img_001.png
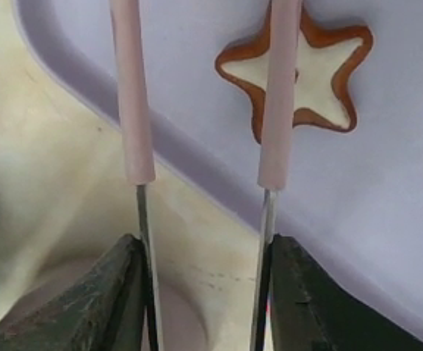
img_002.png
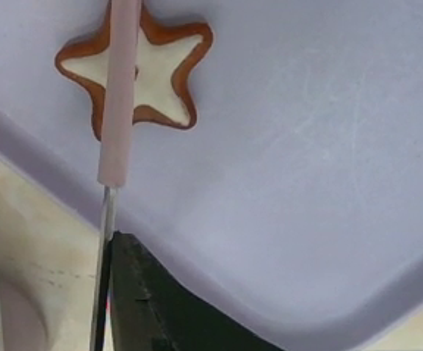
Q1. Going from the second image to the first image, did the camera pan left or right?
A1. left

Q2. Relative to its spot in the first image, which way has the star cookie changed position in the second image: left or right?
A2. left

